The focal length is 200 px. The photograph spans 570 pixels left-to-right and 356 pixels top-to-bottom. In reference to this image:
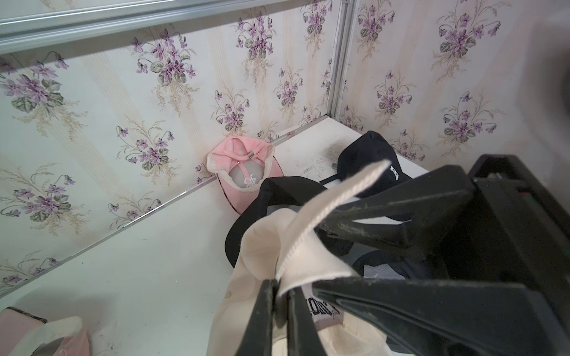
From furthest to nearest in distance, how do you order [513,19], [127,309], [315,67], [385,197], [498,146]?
[315,67]
[498,146]
[513,19]
[127,309]
[385,197]

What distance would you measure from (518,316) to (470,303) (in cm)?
1.1

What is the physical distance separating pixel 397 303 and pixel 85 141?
22.08 inches

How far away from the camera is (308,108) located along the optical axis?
791 millimetres

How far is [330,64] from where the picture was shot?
0.74 m

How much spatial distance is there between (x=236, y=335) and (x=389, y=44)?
76.2 cm

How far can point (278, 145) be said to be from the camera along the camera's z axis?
72.4 cm

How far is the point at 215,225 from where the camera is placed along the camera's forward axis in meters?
0.50

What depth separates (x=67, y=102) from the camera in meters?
0.36

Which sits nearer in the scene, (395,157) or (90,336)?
(90,336)

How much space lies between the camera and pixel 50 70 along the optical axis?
330mm

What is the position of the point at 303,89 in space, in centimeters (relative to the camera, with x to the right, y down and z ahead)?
(8.0, -29.3, 72.6)

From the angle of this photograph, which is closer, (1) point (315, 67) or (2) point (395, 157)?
(2) point (395, 157)

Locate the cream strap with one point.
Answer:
(327, 203)

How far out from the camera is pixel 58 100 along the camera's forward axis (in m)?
0.35

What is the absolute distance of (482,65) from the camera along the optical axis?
477 mm

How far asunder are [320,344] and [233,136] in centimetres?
59.5

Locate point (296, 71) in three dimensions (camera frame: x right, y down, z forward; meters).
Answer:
(0.050, -0.323, 0.665)
